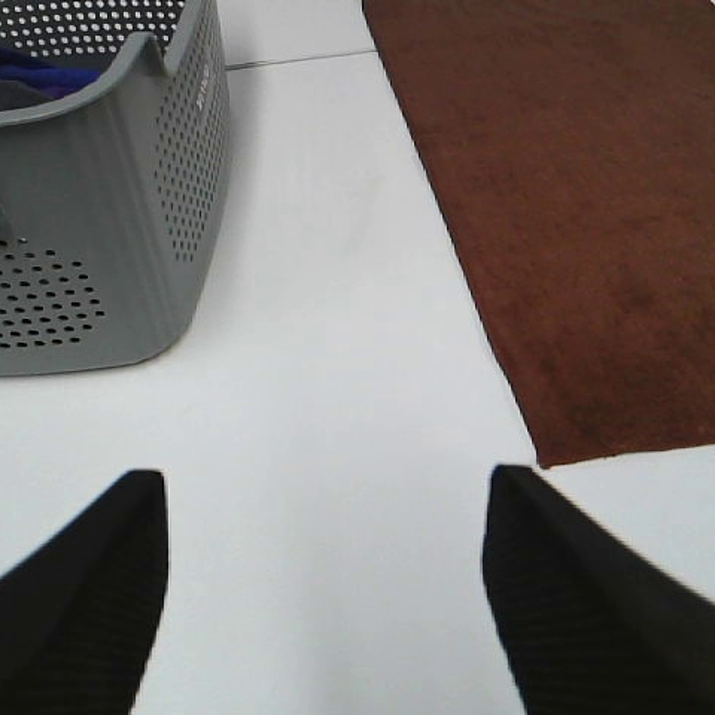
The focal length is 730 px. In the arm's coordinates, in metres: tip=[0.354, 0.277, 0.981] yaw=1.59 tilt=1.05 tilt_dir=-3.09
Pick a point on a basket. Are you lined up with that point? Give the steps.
Basket: at (96, 185)
Spot straight below the gripper: below the image
Error right in the image ≈ -0.113 m
Error up in the image ≈ 0.227 m
Image right, in the arm's axes = (cos(yaw), sin(yaw)) = (cos(1.59), sin(1.59)) = (-0.019, 1.000)
Image up, in the arm's axes = (-sin(yaw), cos(yaw)) = (-1.000, -0.019)
Move = error right × image right + error up × image up = -0.113 × (-0.019, 1.000) + 0.227 × (-1.000, -0.019) = (-0.225, -0.117) m
Target = tip + move = (0.354, 0.277) + (-0.225, -0.117) = (0.129, 0.160) m
Distance to move = √((-0.225)² + (-0.117)²) = 0.254 m
Lined up (within 0.02 m)? 0.254 ≥ 0.02, so no
